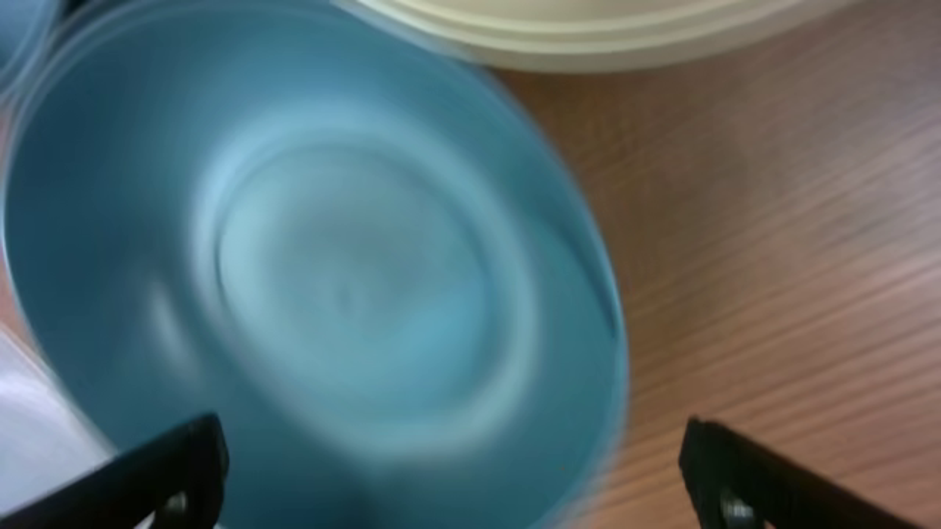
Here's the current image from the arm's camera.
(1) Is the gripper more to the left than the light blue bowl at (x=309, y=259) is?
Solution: nope
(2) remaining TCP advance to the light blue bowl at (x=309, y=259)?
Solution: Moving straight along its axis, the tool tip reaches the level of the light blue bowl at (x=309, y=259) after 9.7 centimeters.
